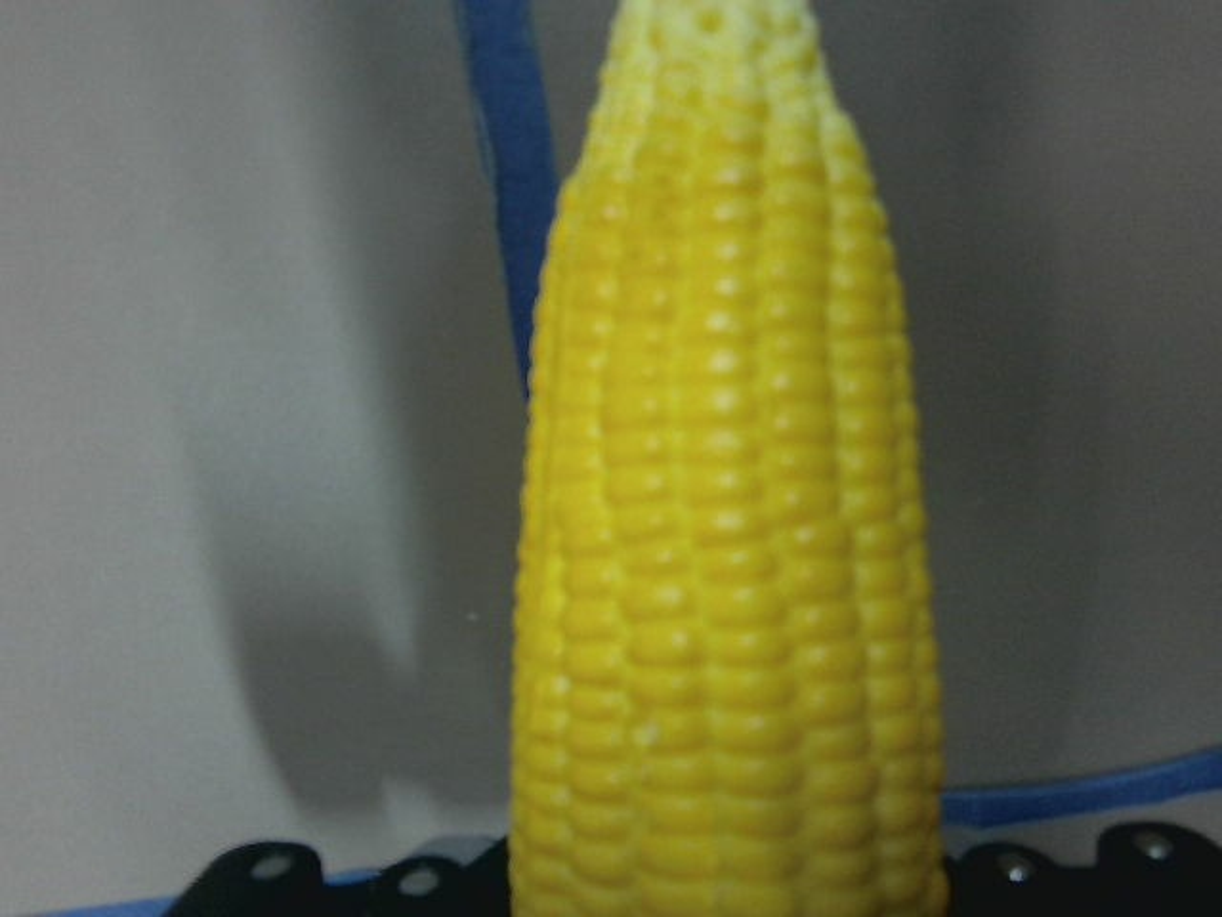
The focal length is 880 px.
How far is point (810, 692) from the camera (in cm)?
9.0
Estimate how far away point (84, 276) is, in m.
0.13
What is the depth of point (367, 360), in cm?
13.2
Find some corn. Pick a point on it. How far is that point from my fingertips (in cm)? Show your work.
Where the fingertips would meet: at (684, 778), depth: about 16.0 cm
Corn: at (728, 725), depth: about 9.0 cm
Ahead = object depth - fingertip depth = 9.0 - 16.0 = -7.0 cm
Right of the fingertips: about -0.1 cm
Down from the fingertips: about -3.1 cm
Distance = sqrt(ahead^2 + right^2 + down^2) = sqrt((-7.0)^2 + (-0.1)^2 + (-3.1)^2) = 7.7 cm
